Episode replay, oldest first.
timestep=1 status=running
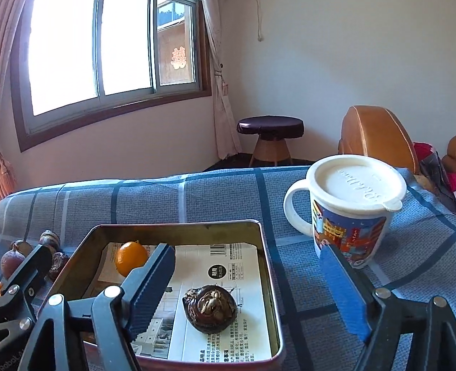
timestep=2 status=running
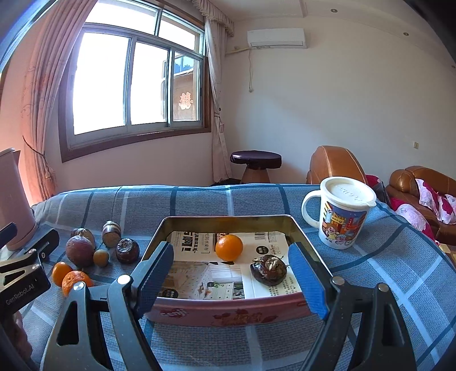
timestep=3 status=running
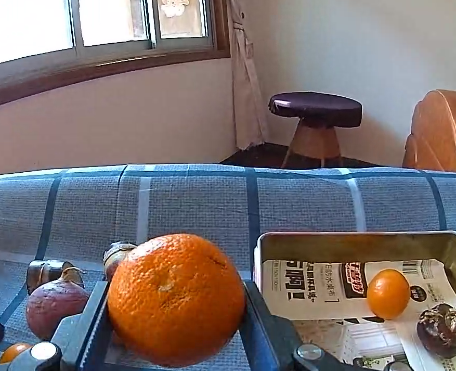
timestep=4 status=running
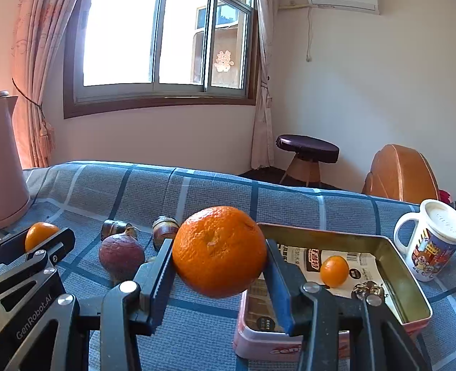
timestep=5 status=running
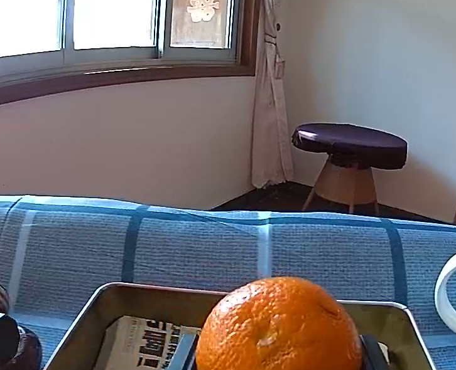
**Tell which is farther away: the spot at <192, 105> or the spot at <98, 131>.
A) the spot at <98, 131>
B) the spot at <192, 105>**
B) the spot at <192, 105>

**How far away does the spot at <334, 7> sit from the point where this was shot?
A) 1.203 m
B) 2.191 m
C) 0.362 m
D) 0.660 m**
B) 2.191 m

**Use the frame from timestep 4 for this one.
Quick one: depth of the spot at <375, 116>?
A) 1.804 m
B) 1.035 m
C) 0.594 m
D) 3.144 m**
A) 1.804 m

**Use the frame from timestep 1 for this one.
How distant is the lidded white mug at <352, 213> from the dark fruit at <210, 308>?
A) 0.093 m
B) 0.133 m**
B) 0.133 m

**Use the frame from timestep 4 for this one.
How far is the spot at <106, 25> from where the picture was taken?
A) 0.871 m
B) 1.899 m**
A) 0.871 m

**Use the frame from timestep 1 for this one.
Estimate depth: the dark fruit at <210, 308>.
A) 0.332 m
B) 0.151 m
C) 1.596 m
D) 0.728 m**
B) 0.151 m

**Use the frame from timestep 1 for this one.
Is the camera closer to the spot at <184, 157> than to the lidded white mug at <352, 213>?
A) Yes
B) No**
B) No

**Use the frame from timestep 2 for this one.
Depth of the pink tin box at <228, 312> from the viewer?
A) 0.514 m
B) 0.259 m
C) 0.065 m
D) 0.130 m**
D) 0.130 m

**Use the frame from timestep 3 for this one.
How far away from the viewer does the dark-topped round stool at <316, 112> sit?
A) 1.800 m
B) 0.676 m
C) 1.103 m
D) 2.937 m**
A) 1.800 m

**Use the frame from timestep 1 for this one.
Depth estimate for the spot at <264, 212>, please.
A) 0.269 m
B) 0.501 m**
A) 0.269 m

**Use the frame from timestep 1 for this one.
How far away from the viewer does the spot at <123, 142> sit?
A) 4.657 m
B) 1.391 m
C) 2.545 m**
B) 1.391 m

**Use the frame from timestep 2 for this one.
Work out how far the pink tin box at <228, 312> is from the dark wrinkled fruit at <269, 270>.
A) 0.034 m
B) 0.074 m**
B) 0.074 m

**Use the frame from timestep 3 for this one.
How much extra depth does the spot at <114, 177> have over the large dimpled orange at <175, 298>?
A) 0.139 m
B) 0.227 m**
B) 0.227 m

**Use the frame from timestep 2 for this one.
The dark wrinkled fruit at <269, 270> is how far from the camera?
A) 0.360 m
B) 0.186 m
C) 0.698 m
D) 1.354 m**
B) 0.186 m

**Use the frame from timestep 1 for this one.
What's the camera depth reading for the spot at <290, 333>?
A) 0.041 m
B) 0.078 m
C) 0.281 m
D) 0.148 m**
D) 0.148 m

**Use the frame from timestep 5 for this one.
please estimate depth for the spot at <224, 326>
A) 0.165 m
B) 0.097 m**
B) 0.097 m

